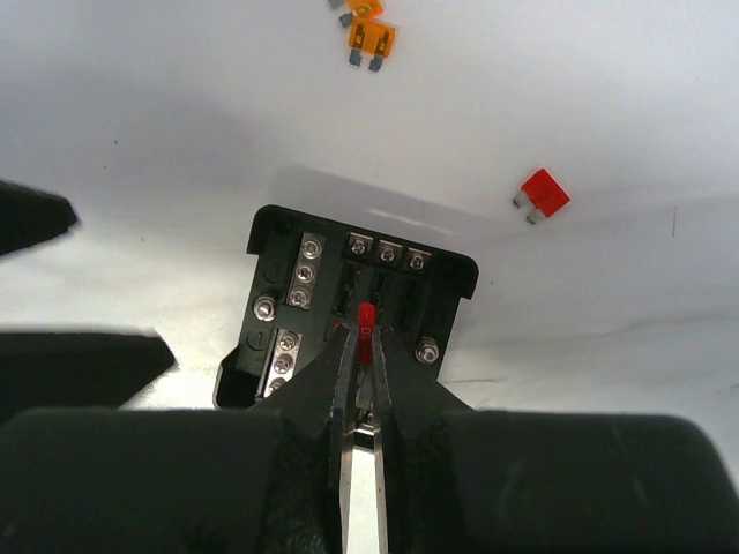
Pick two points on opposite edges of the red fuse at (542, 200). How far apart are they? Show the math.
Physical size ≈ 1.8 cm
Edges: (525, 182), (553, 213)
Size in pixels = √((553 - 525)² + (213 - 182)²) = 42 px
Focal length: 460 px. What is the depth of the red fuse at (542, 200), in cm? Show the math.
Distance = focal length · physical size / size in pixels = 460 · 1.8 / 42 = 19.7 cm
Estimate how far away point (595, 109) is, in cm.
19.7
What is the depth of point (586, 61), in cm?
19.5
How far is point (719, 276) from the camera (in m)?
0.203
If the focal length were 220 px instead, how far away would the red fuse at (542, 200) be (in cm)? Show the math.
Distance = focal length · physical size / size in pixels = 220 · 1.8 / 42 = 9.4 cm
